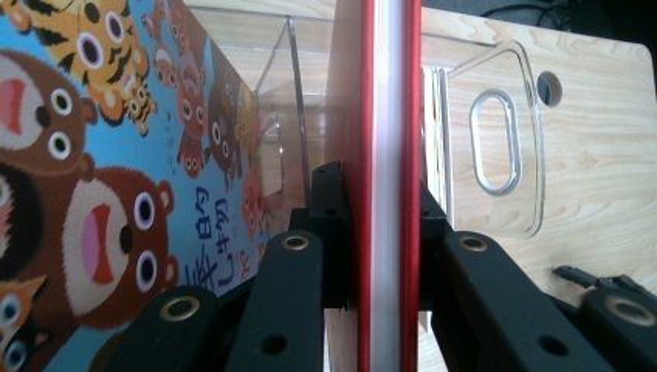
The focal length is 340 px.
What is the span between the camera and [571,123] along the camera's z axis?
468mm

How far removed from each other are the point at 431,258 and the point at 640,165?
639 millimetres

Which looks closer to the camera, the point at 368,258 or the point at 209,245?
the point at 368,258

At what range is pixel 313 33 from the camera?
0.214 m

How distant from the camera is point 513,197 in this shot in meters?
0.248

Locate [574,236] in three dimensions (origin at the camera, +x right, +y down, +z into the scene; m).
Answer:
(0.335, 0.069, 0.455)

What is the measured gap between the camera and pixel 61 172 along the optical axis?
0.256 ft

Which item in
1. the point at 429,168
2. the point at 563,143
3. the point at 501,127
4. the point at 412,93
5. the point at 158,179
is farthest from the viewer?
the point at 563,143

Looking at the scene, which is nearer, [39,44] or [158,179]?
[39,44]

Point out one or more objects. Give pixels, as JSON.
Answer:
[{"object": "clear acrylic book stand", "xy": [496, 140]}]

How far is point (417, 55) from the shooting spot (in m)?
0.073

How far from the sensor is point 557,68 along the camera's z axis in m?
0.466

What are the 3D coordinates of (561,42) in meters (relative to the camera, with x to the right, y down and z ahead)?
(0.331, -0.204, 0.474)

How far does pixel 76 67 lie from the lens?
8.5 centimetres

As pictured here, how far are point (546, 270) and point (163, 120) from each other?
478 millimetres

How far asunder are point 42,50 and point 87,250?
0.048m

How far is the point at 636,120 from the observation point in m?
0.523

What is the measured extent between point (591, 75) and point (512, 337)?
599 millimetres
